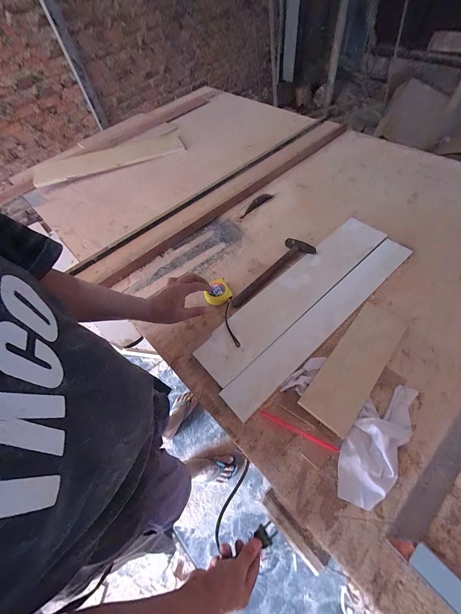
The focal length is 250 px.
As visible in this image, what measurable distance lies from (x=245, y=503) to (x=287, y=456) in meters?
0.825

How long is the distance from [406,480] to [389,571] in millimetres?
131

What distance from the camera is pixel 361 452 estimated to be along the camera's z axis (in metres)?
0.452

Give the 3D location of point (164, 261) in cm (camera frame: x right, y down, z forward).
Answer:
(-20.4, -14.1, 77.7)

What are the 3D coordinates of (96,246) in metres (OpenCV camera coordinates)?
(-0.460, -0.208, 0.860)

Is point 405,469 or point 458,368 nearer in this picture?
point 405,469

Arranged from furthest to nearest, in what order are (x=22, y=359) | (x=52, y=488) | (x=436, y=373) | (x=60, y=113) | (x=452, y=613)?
(x=60, y=113) > (x=436, y=373) > (x=452, y=613) > (x=22, y=359) > (x=52, y=488)

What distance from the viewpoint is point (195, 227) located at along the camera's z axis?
0.854 meters

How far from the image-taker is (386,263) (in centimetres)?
67.3

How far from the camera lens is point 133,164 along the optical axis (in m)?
1.141

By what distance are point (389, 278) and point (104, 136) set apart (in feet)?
4.734

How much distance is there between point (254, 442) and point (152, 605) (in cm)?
25.3

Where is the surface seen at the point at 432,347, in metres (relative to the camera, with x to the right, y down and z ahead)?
(0.452, 0.090, 0.554)

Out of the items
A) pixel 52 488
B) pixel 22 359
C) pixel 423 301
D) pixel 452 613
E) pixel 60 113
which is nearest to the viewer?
pixel 52 488

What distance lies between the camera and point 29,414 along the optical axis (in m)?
0.187

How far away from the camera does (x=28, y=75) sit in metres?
1.622

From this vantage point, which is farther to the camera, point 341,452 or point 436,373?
point 436,373

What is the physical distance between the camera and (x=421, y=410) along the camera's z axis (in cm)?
48.7

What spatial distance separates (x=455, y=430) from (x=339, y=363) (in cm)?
22.9

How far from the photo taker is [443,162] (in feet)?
2.958

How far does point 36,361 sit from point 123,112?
8.440ft

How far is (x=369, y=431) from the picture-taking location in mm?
455

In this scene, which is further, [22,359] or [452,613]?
[452,613]
